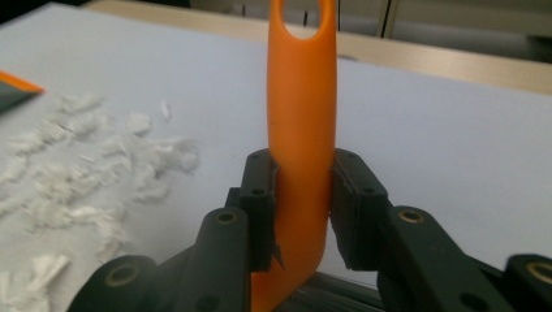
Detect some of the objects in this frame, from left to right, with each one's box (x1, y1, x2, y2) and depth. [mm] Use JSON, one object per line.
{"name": "crumpled white paper piece", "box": [0, 254, 70, 312], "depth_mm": 174}
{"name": "crumpled white paper piece", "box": [8, 130, 44, 155], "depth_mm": 270}
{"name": "crumpled white paper piece", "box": [25, 198, 72, 231], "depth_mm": 213}
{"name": "crumpled white paper piece", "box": [34, 162, 100, 204], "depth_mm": 227}
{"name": "crumpled white paper piece", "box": [39, 120, 68, 144], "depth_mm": 277}
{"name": "crumpled white paper piece", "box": [56, 92, 103, 113], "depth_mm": 312}
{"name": "crumpled white paper piece", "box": [60, 110, 112, 138], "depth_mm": 281}
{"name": "crumpled white paper piece", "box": [68, 205, 129, 263], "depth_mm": 203}
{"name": "crumpled white paper piece", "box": [96, 155, 133, 186], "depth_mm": 238}
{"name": "crumpled white paper piece", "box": [100, 135, 125, 157], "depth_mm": 261}
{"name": "crumpled white paper piece", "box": [125, 135, 199, 174], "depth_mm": 244}
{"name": "crumpled white paper piece", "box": [126, 113, 152, 135], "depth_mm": 278}
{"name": "crumpled white paper piece", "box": [134, 164, 169, 200], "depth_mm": 222}
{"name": "crumpled white paper piece", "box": [160, 101, 172, 121], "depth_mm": 292}
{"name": "orange and grey object", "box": [251, 0, 337, 312], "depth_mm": 100}

